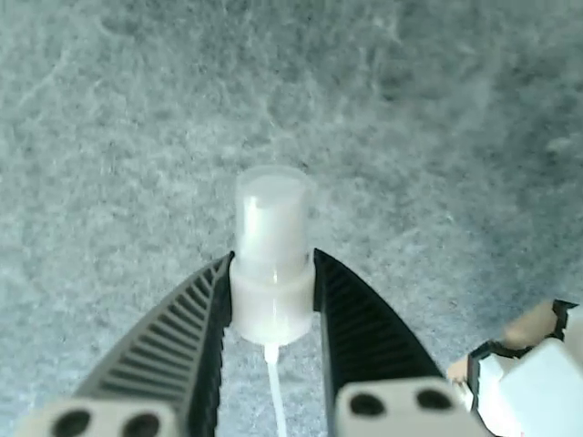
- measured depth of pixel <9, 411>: 10 inches
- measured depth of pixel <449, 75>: 7 inches
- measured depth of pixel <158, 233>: 8 inches
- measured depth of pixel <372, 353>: 3 inches
